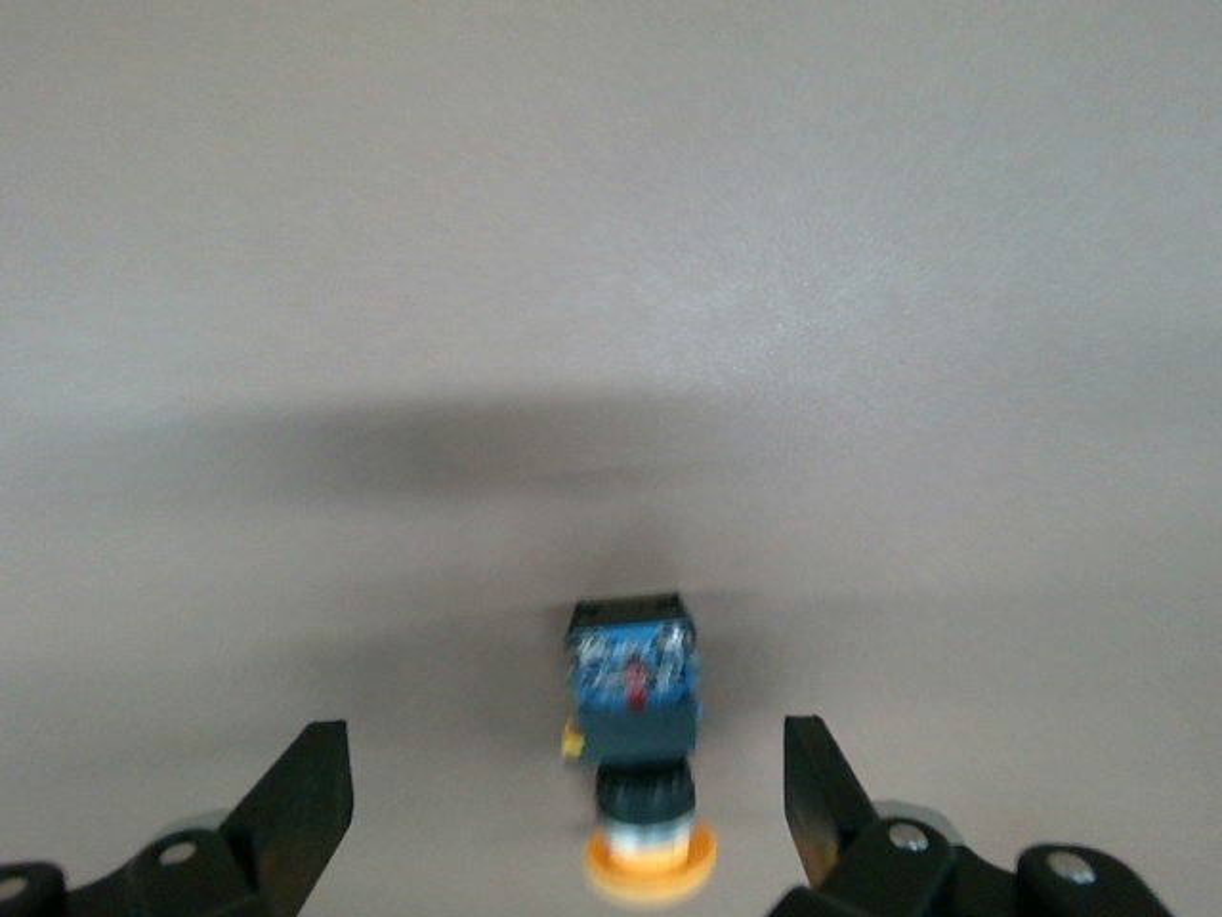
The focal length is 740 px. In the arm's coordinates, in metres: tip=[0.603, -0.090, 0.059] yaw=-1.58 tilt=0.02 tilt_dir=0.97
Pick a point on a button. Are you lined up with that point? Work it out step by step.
Button: at (636, 723)
Spot straight below the gripper: (576, 673)
Offset right in the image ≈ 0.016 m
Offset up in the image ≈ -0.014 m
Image right, in the arm's axes = (cos(yaw), sin(yaw)) = (cos(-1.58), sin(-1.58)) = (-0.009, -1.000)
Image up, in the arm's axes = (-sin(yaw), cos(yaw)) = (1.000, -0.009)
Move = offset right × image right + offset up × image up = 0.016 × (-0.009, -1.000) + (-0.014) × (1.000, -0.009) = (-0.014, -0.016) m
New position = tip + move = (0.603, -0.090) + (-0.014, -0.016) = (0.589, -0.106) m
Length of the move = √((-0.014)² + (-0.016)²) = 0.021 m
Lined up (within 0.02 m)? 0.021 ≥ 0.02, so no
